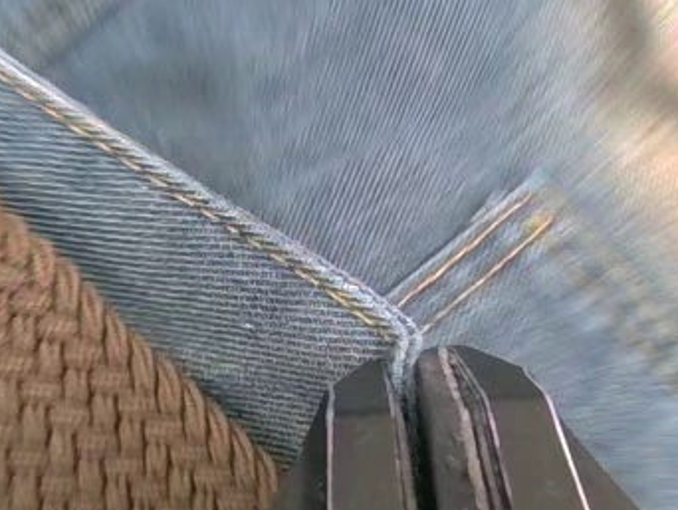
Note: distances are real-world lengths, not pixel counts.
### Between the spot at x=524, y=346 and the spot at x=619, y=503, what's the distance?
About 6.4 centimeters.

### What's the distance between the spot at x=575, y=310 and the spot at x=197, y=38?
About 8.3 centimeters.

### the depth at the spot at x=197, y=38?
About 14.4 centimeters.

